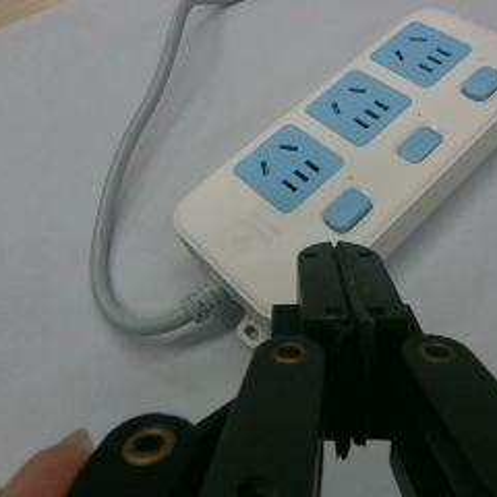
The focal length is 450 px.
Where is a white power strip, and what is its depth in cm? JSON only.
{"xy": [367, 156], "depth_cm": 18.0}
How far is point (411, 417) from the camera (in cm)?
6.9
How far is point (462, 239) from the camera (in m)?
0.191
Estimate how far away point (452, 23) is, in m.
0.210
